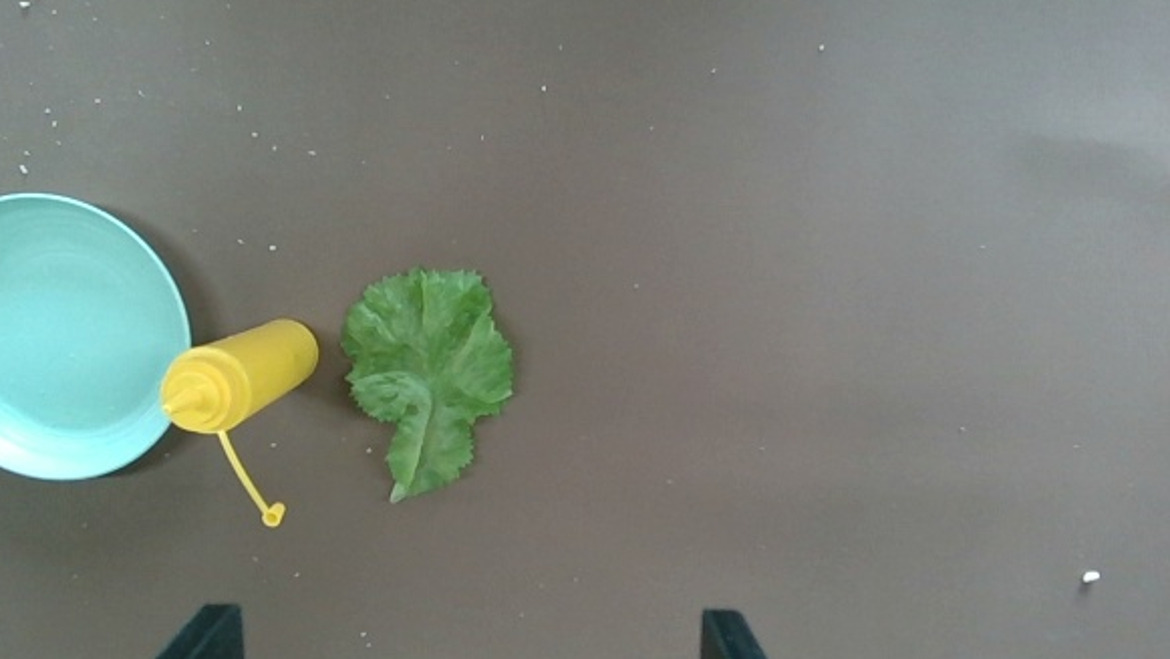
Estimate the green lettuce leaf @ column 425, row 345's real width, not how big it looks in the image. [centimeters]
10.8 cm

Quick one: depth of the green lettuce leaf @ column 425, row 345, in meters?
0.540 m

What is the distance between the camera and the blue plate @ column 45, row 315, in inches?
21.5 in

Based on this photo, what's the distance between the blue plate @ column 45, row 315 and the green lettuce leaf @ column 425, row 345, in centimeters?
27.1 cm

